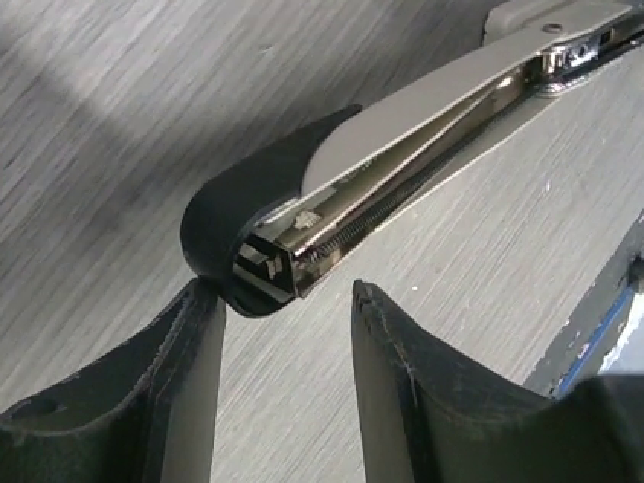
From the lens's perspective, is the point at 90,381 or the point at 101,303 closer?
the point at 90,381

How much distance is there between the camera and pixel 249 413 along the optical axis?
213mm

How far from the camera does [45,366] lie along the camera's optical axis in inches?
5.93

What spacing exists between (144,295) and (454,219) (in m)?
0.137

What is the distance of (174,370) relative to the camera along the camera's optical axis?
0.286 feet

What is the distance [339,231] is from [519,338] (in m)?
0.242

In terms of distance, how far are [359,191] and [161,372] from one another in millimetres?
72

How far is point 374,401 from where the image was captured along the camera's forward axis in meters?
0.107

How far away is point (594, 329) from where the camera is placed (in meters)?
0.430

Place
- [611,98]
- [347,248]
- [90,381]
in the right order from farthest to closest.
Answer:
[611,98] → [347,248] → [90,381]

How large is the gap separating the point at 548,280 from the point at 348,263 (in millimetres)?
172

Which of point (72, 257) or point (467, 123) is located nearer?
point (72, 257)

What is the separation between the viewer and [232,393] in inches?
7.99

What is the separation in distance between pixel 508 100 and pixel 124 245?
12.4cm

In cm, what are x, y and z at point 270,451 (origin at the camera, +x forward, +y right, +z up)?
(23.2, -2.0, -8.0)

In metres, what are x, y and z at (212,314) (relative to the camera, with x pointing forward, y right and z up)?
(0.122, -0.022, -0.015)

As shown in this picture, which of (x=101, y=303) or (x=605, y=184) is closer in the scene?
(x=101, y=303)

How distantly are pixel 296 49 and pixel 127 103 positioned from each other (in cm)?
5.0

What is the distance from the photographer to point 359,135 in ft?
0.481

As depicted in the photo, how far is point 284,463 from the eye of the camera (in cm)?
24.1

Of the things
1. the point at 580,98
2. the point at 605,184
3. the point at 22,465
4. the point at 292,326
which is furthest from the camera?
the point at 605,184

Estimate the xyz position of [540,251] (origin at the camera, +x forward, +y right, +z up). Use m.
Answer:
(0.318, 0.115, -0.005)

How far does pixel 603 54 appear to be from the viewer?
218 mm
